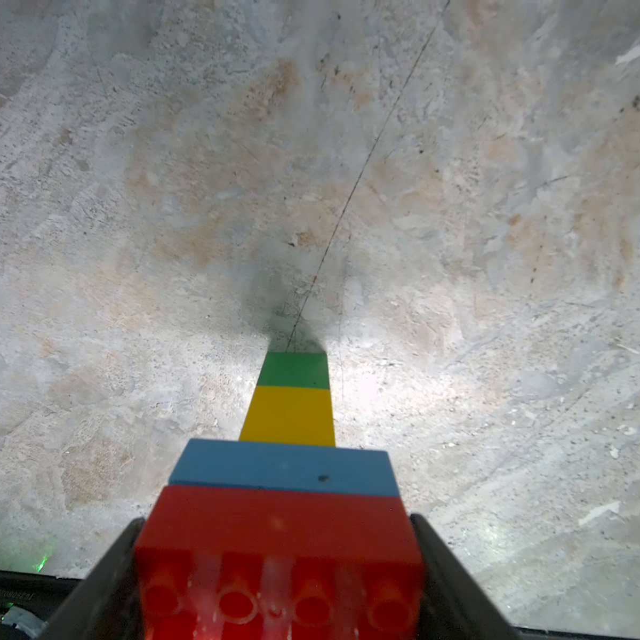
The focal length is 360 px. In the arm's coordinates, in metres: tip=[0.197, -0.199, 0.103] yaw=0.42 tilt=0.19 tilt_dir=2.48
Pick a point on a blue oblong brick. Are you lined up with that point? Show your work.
Blue oblong brick: pixel (217, 463)
Spot straight below the gripper: (278, 530)
Error right in the image ≈ -0.018 m
Error up in the image ≈ 0.010 m
Image right, in the arm's axes = (cos(yaw), sin(yaw)) = (cos(0.42), sin(0.42)) = (0.913, 0.408)
Image up, in the arm's axes = (-sin(yaw), cos(yaw)) = (-0.408, 0.913)
Move = error right × image right + error up × image up = -0.018 × (0.913, 0.408) + 0.010 × (-0.408, 0.913) = (-0.021, 0.002) m
Target = tip + move = (0.197, -0.199) + (-0.021, 0.002) = (0.176, -0.197) m
Length of the move = √((-0.021)² + 0.002²) = 0.021 m
Lined up (within 0.02 m)? 0.021 ≥ 0.02, so no
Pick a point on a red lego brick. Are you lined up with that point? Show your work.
Red lego brick: pixel (257, 563)
Spot straight below the gripper: (278, 530)
Error right in the image ≈ -0.003 m
Error up in the image ≈ 0.009 m, ignoring height (the point only appears below the landing spot because of the viewpoint)
Image right, in the arm's axes = (cos(yaw), sin(yaw)) = (cos(0.42), sin(0.42)) = (0.913, 0.408)
Image up, in the arm's axes = (-sin(yaw), cos(yaw)) = (-0.408, 0.913)
Move = error right × image right + error up × image up = -0.003 × (0.913, 0.408) + 0.009 × (-0.408, 0.913) = (-0.006, 0.007) m
Target = tip + move = (0.197, -0.199) + (-0.006, 0.007) = (0.191, -0.192) m
Length of the move = √((-0.006)² + 0.007²) = 0.009 m
Lined up (within 0.02 m)? 0.009 < 0.02, so yes
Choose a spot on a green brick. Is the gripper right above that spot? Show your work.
Green brick: pixel (289, 369)
Spot straight below the gripper: (278, 530)
Error right in the image ≈ -0.001 m
Error up in the image ≈ 0.009 m
Image right, in the arm's axes = (cos(yaw), sin(yaw)) = (cos(0.42), sin(0.42)) = (0.913, 0.408)
Image up, in the arm's axes = (-sin(yaw), cos(yaw)) = (-0.408, 0.913)
Move = error right × image right + error up × image up = -0.001 × (0.913, 0.408) + 0.009 × (-0.408, 0.913) = (-0.005, 0.008) m
Target = tip + move = (0.197, -0.199) + (-0.005, 0.008) = (0.192, -0.191) m
Length of the move = √((-0.005)² + 0.008²) = 0.009 m
Lined up (within 0.02 m)? 0.009 < 0.02, so yes
